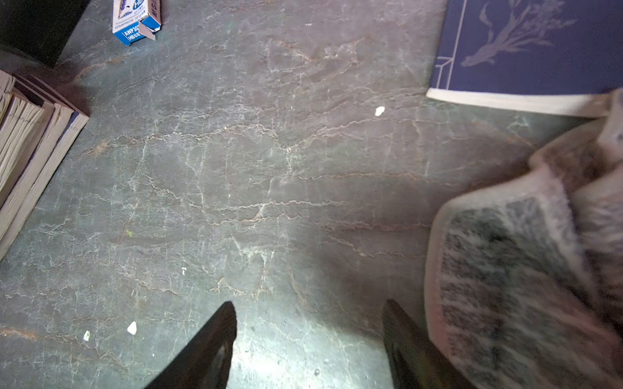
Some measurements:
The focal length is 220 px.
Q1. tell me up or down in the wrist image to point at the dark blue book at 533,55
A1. up

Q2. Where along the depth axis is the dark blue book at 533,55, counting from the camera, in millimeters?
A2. 121

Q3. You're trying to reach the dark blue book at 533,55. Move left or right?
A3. right

